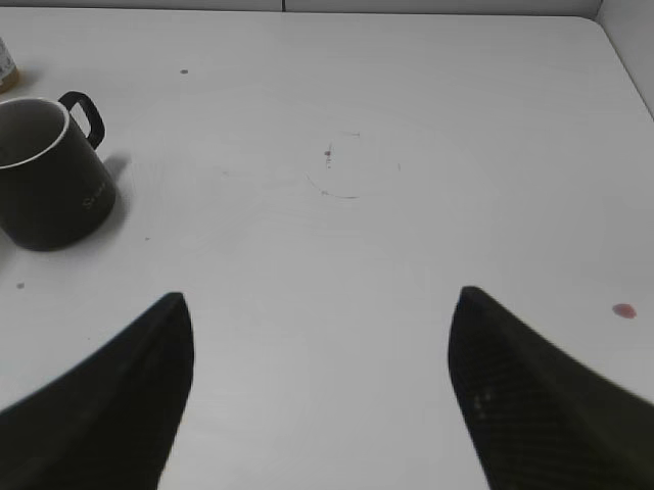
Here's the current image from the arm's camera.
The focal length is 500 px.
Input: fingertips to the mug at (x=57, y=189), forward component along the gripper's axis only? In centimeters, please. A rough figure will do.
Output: around 24 cm
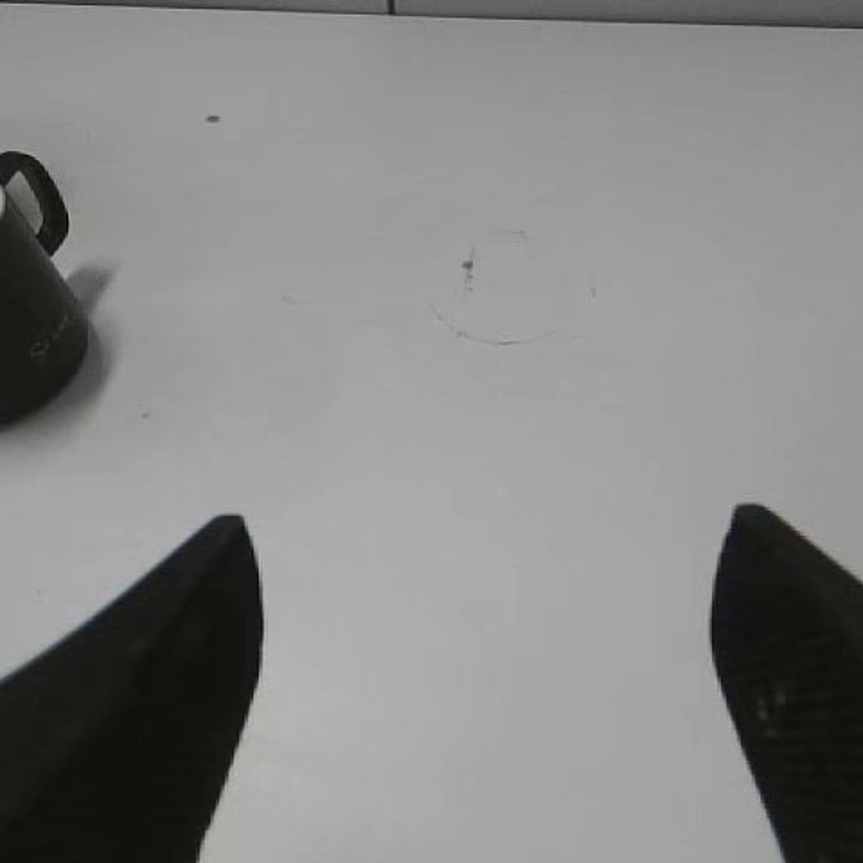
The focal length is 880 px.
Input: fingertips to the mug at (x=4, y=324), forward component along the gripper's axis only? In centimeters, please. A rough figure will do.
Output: around 25 cm
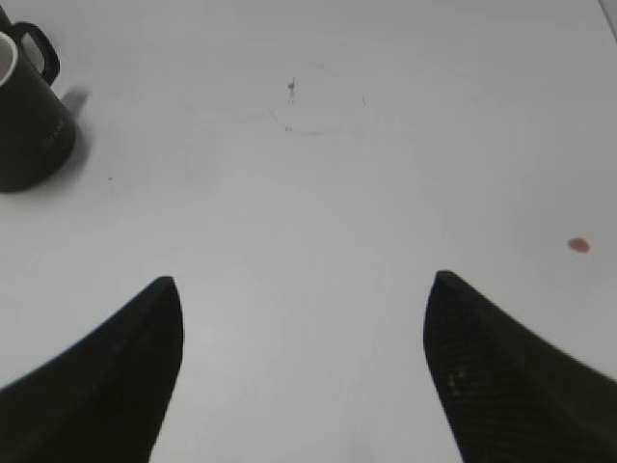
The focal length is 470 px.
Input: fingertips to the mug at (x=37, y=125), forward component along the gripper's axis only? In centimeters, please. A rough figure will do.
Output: around 25 cm
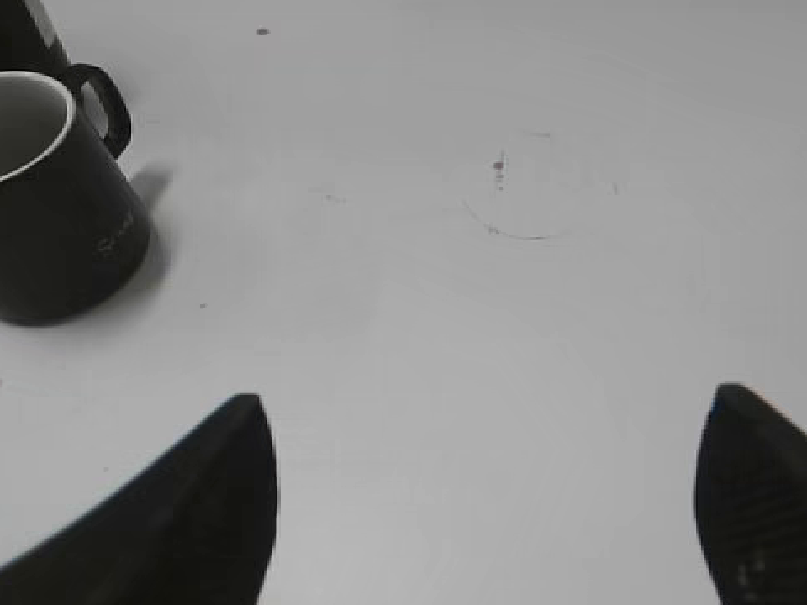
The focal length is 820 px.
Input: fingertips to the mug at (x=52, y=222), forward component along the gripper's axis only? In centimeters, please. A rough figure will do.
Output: around 24 cm
